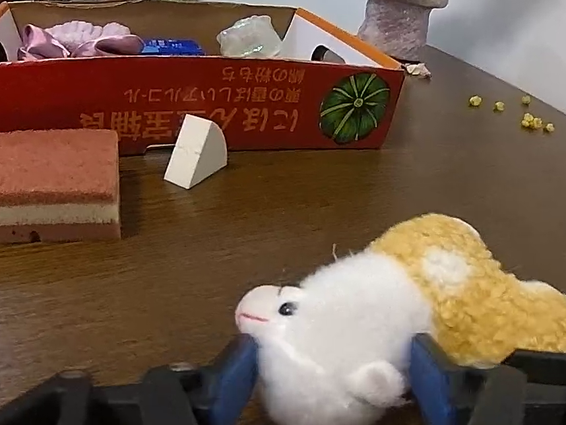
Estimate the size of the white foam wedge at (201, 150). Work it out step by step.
True size ≈ 4.2 cm
Edges: (189, 188), (212, 121)
Size in the image = √((212 − 189)² + (188 − 121)²) = 71 px
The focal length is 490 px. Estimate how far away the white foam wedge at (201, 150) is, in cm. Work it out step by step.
Depth = focal length × true size ÷ size in the image = 490 × 4.2 ÷ 71 = 29.0 cm
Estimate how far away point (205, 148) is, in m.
0.286
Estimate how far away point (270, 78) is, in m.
0.313
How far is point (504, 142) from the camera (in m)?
0.488
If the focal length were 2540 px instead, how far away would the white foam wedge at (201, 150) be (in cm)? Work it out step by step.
Depth = focal length × true size ÷ size in the image = 2540 × 4.2 ÷ 71 = 150.3 cm
